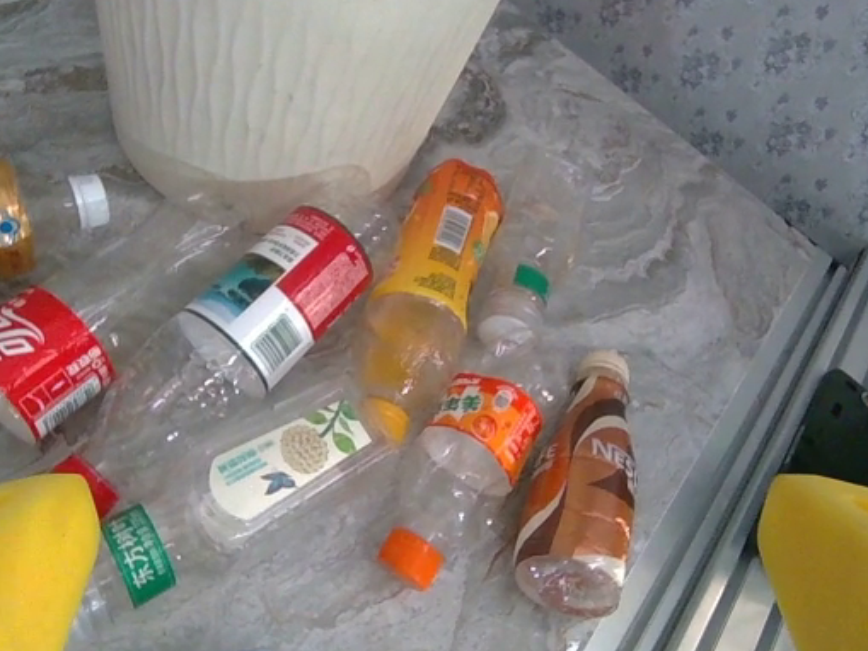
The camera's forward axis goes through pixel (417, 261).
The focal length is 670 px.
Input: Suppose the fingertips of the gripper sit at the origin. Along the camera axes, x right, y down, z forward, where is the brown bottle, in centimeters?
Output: (8.0, 9.4, 24.5)
